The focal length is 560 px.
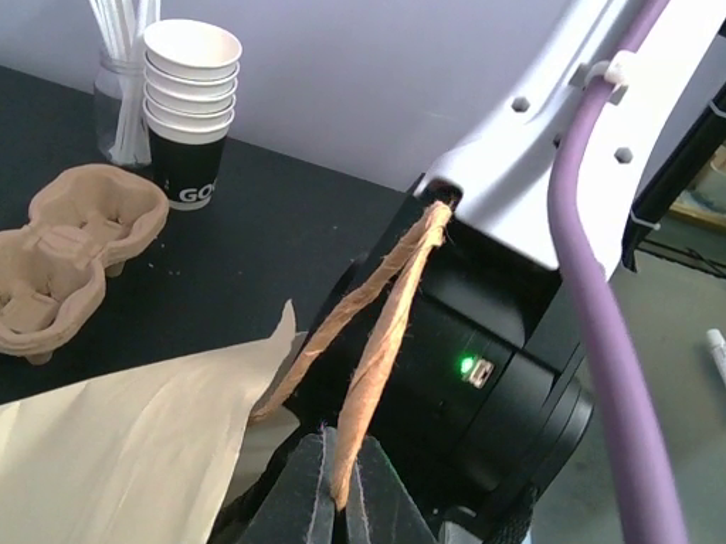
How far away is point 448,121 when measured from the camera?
73.1 cm

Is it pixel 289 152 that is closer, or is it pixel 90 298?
pixel 90 298

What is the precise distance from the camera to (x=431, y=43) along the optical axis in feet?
2.199

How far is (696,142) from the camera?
67.5cm

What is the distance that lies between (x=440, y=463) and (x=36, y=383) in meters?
0.372

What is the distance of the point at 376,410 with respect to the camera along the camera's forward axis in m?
0.170

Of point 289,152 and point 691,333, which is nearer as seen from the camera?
point 691,333

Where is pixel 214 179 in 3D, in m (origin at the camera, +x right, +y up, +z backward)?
(-0.162, 0.101, -0.601)

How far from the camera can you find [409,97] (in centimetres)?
71.8

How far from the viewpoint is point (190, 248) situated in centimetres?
56.4

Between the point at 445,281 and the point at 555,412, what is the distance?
48mm

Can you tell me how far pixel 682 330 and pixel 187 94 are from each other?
623mm

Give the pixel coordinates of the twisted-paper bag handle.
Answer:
(389,332)

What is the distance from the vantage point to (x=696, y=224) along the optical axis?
8.542 feet

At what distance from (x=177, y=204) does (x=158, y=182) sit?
31 mm

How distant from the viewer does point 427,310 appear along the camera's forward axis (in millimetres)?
165

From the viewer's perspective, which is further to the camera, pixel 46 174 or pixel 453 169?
pixel 46 174

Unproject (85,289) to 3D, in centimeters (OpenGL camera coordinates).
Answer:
(-21.7, -1.4, -42.3)
